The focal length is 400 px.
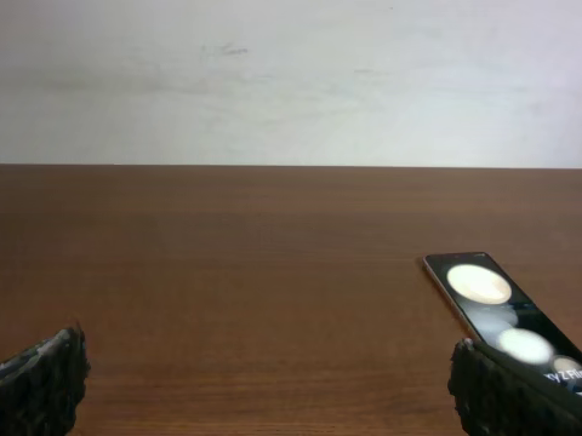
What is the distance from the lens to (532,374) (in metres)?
0.08

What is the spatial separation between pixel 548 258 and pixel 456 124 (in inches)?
10.07

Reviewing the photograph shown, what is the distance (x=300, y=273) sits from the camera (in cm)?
39.9

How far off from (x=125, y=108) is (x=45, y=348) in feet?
1.81

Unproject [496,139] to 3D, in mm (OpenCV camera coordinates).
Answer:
(320, -122, 622)

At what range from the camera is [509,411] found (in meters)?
0.08

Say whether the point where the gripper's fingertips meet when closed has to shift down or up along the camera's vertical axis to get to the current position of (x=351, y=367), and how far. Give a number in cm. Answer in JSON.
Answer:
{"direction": "down", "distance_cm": 8.0}

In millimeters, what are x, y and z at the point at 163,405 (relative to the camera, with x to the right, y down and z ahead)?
(-88, 129, 267)

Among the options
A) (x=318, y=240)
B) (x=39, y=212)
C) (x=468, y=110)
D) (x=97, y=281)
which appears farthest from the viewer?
(x=468, y=110)

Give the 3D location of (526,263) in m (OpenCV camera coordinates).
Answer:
(0.250, 0.048, 0.423)

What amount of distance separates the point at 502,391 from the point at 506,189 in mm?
568

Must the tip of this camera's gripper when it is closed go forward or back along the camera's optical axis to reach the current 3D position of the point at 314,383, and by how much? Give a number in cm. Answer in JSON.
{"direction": "forward", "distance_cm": 19.3}

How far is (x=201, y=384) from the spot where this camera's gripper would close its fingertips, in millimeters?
215

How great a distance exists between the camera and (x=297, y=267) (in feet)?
1.33

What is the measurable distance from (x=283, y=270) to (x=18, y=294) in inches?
9.86

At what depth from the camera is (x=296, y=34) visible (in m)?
0.53

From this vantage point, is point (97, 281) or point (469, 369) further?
point (97, 281)

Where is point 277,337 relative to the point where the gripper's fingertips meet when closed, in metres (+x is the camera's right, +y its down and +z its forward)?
(-0.007, 0.065, 0.229)

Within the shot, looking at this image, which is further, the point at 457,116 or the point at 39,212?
the point at 457,116

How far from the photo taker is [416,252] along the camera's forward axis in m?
0.43

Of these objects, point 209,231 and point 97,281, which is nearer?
point 97,281

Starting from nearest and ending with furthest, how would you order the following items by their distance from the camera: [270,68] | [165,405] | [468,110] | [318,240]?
[165,405] < [318,240] < [270,68] < [468,110]

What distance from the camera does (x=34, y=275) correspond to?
380 mm

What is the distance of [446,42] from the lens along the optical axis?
545mm

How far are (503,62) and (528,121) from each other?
0.349ft

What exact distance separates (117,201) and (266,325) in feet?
0.98

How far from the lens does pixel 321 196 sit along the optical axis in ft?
1.78
